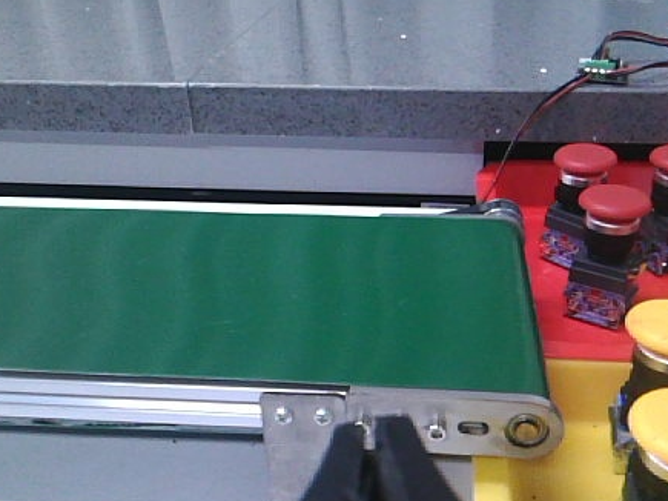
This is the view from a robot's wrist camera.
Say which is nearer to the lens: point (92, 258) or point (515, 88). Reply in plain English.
Point (92, 258).
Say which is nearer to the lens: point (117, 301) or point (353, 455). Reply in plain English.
Point (353, 455).
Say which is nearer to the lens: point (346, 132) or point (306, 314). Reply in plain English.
Point (306, 314).
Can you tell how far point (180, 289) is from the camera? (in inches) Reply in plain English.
The depth is 14.0 inches.
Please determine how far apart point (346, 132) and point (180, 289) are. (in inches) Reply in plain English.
Somewhere around 9.7 inches.
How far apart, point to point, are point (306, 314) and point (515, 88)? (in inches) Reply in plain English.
Somewhere around 11.1 inches.
